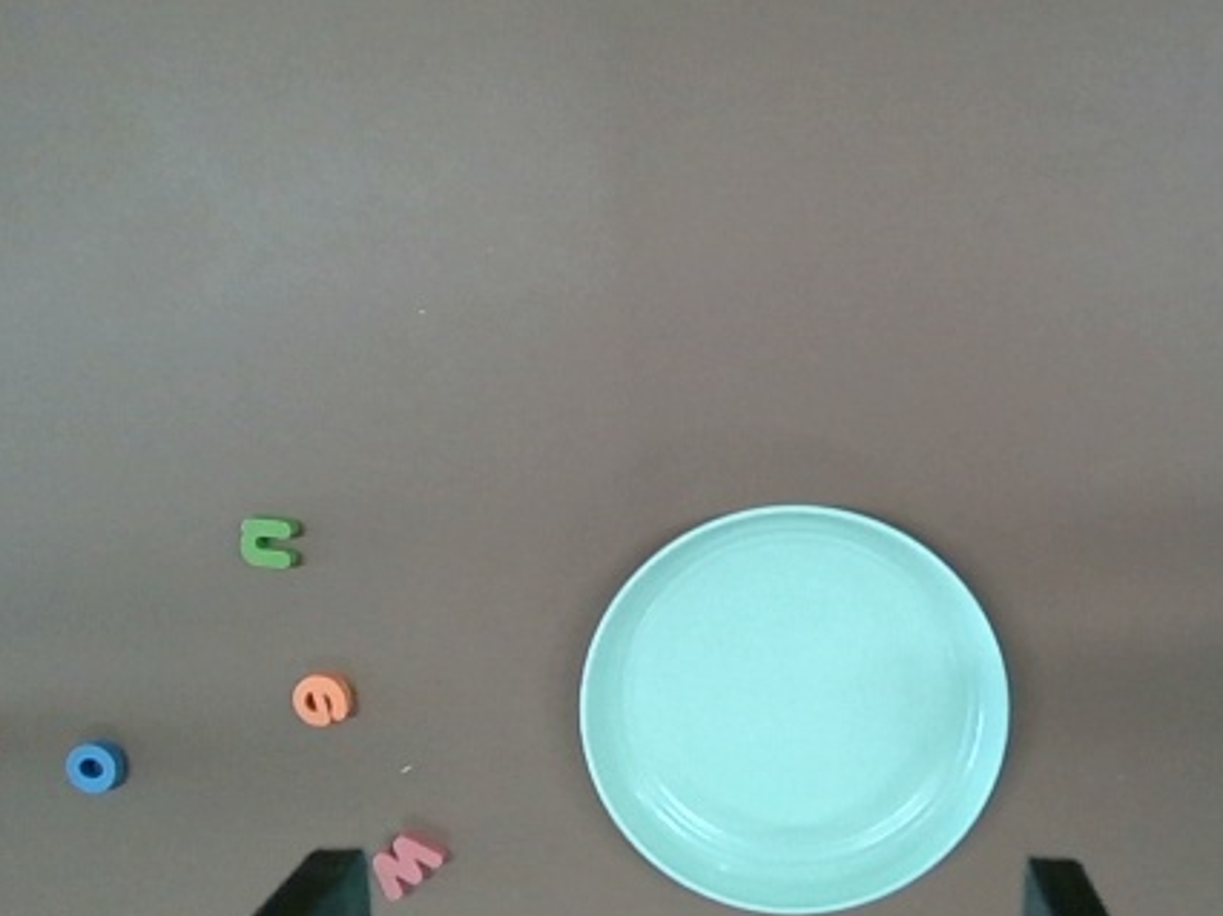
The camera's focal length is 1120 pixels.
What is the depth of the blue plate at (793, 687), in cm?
52.2
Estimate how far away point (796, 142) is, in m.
0.500
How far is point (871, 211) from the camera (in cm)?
50.4
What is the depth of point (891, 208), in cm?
50.3
